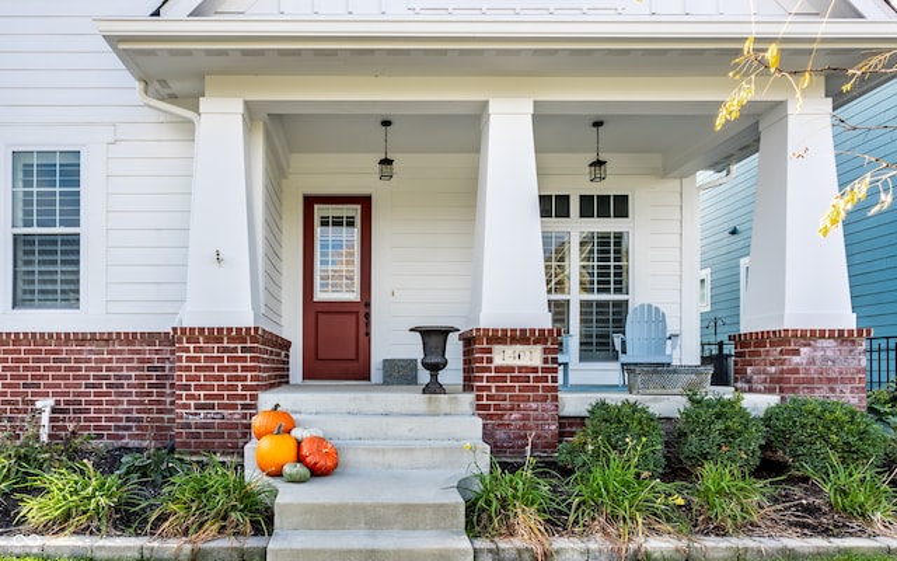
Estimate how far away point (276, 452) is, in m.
4.430
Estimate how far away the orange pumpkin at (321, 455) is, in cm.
449.2
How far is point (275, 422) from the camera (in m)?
4.762
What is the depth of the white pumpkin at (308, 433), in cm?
465.2
